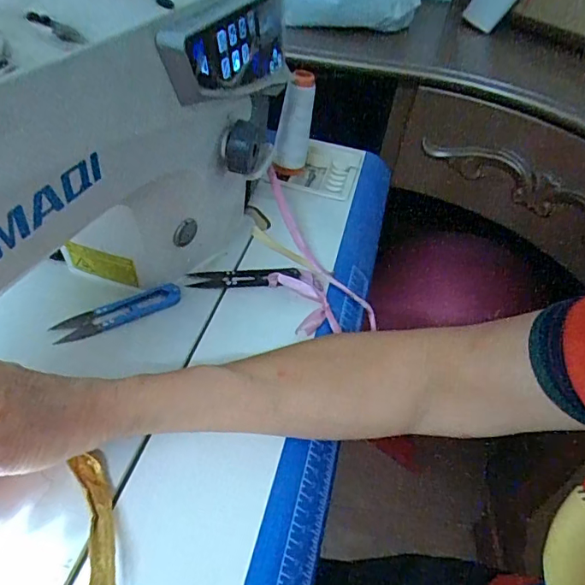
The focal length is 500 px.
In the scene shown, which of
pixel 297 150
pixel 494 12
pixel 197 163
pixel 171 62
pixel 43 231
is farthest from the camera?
pixel 494 12

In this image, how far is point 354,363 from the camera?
1.087 feet

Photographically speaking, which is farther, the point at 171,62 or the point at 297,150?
the point at 297,150

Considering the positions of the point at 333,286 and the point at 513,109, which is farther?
the point at 513,109

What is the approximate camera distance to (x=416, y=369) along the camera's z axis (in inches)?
12.92

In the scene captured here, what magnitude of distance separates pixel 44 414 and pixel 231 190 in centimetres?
24.8

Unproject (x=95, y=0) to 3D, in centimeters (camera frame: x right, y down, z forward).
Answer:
(-11.8, -17.5, 29.8)

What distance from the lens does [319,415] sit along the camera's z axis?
0.32 metres

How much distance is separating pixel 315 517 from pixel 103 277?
258mm

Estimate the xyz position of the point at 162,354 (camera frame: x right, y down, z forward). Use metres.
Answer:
(-0.100, 0.048, 0.384)

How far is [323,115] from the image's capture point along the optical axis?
0.92m

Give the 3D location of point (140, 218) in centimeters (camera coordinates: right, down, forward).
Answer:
(-10.5, -5.1, 34.5)

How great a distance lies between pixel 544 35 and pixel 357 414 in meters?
0.68

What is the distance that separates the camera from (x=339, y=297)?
461 millimetres

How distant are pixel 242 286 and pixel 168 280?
65 mm

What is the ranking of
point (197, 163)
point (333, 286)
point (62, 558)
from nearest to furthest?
1. point (62, 558)
2. point (197, 163)
3. point (333, 286)

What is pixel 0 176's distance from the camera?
0.663 feet

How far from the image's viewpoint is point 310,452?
1.122 feet

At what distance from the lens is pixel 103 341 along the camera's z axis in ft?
1.25

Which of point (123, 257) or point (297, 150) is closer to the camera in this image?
point (123, 257)

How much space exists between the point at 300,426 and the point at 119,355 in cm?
15.1

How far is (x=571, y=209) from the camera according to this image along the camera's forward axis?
71.4 centimetres

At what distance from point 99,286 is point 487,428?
0.32 m
